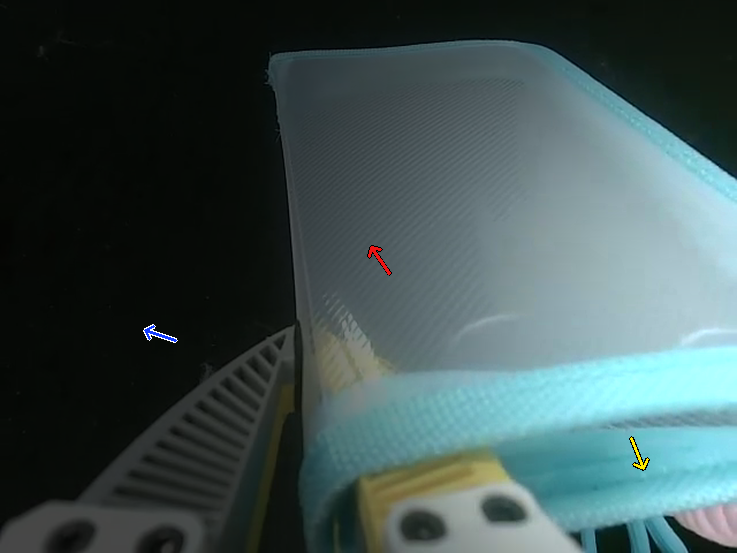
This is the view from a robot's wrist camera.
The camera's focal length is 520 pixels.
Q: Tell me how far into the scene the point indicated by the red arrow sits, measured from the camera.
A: About 7.5 in.
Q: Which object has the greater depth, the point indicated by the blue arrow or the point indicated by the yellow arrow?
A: The point indicated by the blue arrow.
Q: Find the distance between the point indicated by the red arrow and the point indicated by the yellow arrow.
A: About 4.4 in.
